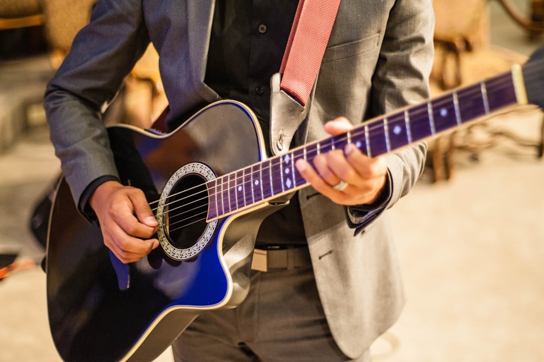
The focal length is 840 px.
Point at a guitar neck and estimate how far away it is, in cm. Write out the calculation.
Position in the image: (365, 141)
Edges: (210, 200), (521, 82)
Size in the image = √((521 - 210)² + (200 - 82)²) = 333 px
Real size ≈ 41.2 cm
Distance from the camera = focal length · real size / size in the image = 840 · 41.2 / 333 = 103.9 cm
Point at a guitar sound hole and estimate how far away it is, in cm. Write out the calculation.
Position in the image: (186, 212)
Edges: (179, 248), (192, 175)
Size in the image = √((192 - 179)² + (248 - 175)²) = 74 px
Real size ≈ 11.6 cm
Distance from the camera = focal length · real size / size in the image = 840 · 11.6 / 74 = 131.7 cm
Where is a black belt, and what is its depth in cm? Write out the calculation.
Position in the image: (280, 258)
Edges: (252, 261), (309, 256)
Size in the image = √((309 - 252)² + (261 - 256)²) = 57 px
Real size ≈ 9.0 cm
Distance from the camera = focal length · real size / size in the image = 840 · 9.0 / 57 = 132.6 cm
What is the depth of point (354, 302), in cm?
132.4
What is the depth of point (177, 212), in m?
1.312
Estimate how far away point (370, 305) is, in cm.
136.9
